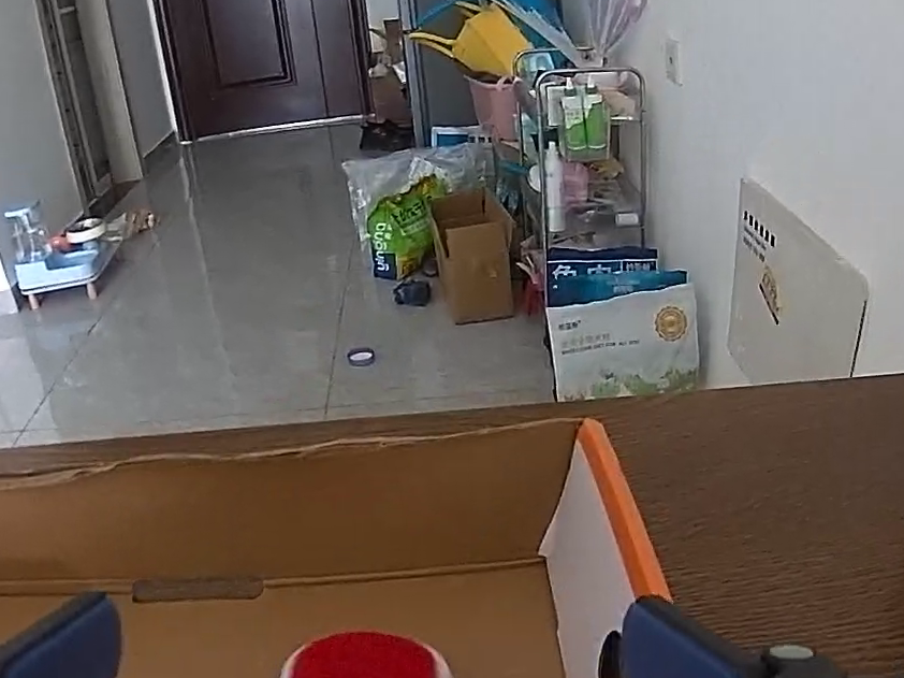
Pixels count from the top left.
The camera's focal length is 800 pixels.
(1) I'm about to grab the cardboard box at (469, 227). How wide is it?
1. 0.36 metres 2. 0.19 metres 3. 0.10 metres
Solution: 2. 0.19 metres
